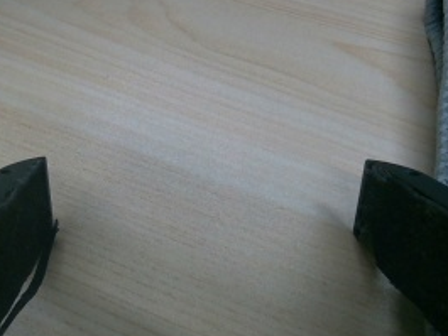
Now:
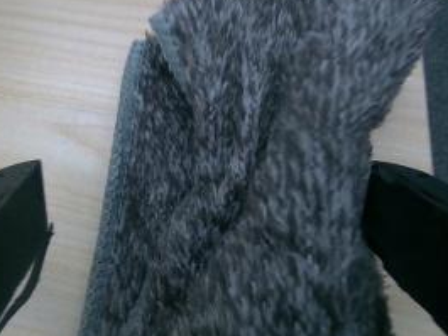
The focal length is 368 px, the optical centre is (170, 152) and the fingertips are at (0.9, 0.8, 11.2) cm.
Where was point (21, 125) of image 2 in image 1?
[300, 38]
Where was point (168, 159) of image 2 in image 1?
out of view
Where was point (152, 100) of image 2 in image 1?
out of view
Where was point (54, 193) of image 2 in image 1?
[346, 103]
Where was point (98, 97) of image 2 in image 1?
[377, 25]
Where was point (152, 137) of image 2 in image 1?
out of view
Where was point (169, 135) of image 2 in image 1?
out of view
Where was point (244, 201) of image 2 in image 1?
out of view
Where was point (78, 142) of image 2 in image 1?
[365, 61]
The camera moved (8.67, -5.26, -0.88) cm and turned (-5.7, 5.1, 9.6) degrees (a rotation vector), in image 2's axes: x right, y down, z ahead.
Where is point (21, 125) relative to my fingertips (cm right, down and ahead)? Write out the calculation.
In image 1: (300, 38)
Lens distortion: small
Without the rotation = (300, 38) rotated by (5.7, -5.1, -9.6) degrees = (245, -18)
Disparity in x = 245 - 21 = 224 px
Pixels from centre = 245 - 170 = 75 px
Depth = (focal length × move right - pixels from centre × move ahead) / disparity = (368 × 8.67 - 75 × (-0.88)) / 224 = (3190.56 - (-66)) / 224 = 3256.56 / 224 = 14.5 cm
Right of the camera = (x - centre x) × depth / focal length = (21 - 170) × 14.5 / 368 = -5.9 cm
Down from the camera = (y - centre y) × depth / focal length = (125 - 152) × 14.5 / 368 = -1.1 cm
Offset = (right, down, depth) - fingertips = (-5.9, -1.1, 14.5) - (0.9, 0.8, 11.2) = (-6.8, -1.9, 3.3) cm
Between the fingers? no
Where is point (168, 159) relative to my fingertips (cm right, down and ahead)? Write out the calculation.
In image 1: out of view, so can't triangulate
Estimated depth ≈ 12.1 cm
Right of the camera = (x - centre x) × depth / focal length = (168 - 170) × 12.1 / 368 = -0.1 cm
Down from the camera = (y - centre y) × depth / focal length = (159 - 152) × 12.1 / 368 = 0.2 cm
Offset = (right, down, depth) - fingertips = (-0.1, 0.2, 12.1) - (0.9, 0.8, 11.2) = (-1.0, -0.6, 0.9) cm
Between the fingers? maybe
